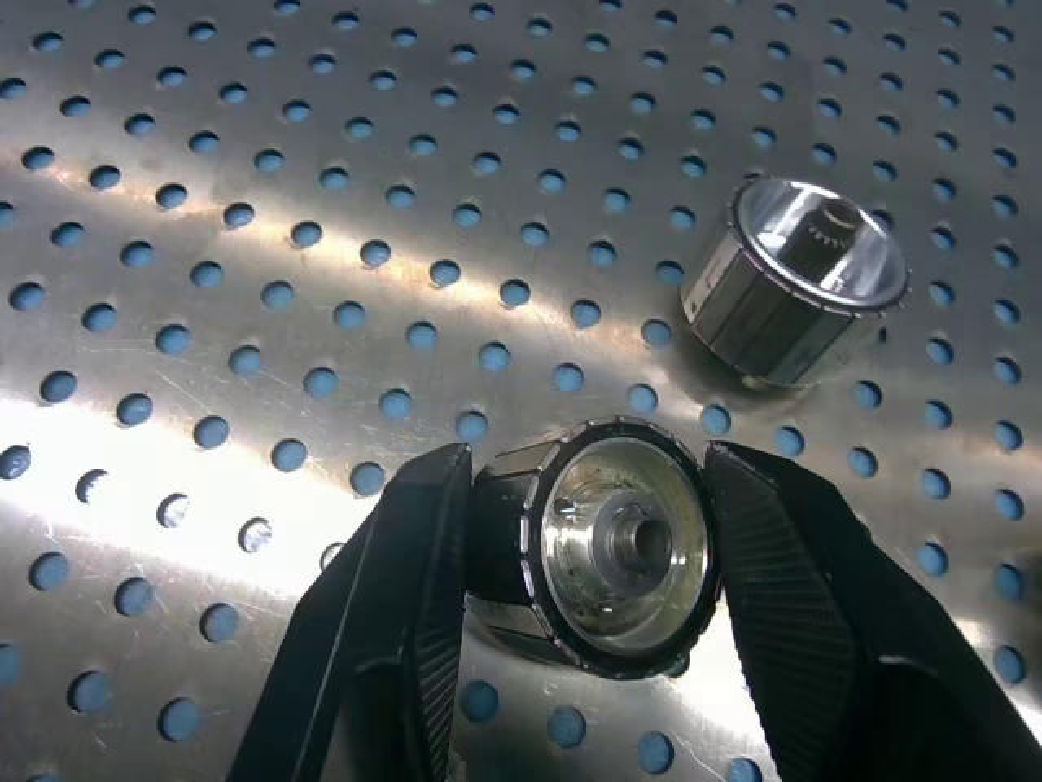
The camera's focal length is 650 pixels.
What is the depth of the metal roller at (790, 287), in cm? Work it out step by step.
True size: about 4.5 cm
Edges: (736, 369), (848, 201)
Size in the image = sqrt((848 - 736)^2 + (369 - 201)^2) = 202 px
Depth = focal length * true size / size in the image = 650 * 4.5 / 202 = 14.5 cm
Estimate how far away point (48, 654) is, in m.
0.118
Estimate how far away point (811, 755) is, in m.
0.067
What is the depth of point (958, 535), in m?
0.148
